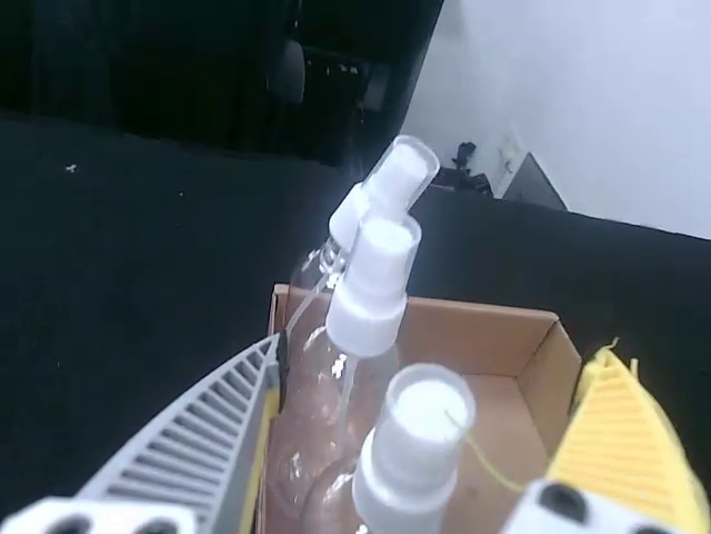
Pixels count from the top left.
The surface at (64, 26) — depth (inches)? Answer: 22.0in
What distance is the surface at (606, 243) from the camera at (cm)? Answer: 45.8cm
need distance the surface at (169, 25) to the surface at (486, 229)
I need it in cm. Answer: 46.1cm
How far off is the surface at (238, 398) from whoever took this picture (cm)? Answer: 10.2cm
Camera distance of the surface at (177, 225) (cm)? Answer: 34.7cm
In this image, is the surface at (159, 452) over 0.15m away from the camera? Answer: no
